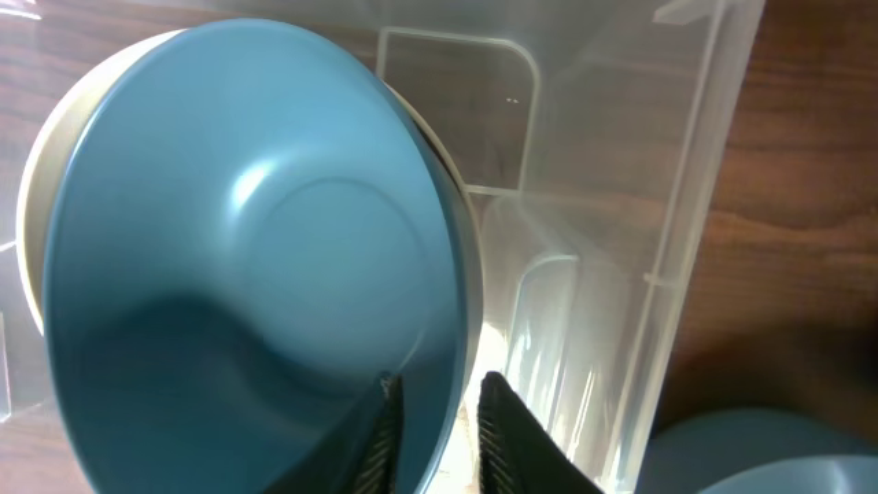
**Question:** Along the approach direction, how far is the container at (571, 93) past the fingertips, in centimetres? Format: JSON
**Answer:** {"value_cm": 14.8}

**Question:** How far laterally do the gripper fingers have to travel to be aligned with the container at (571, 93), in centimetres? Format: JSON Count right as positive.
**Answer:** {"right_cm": 6.3}

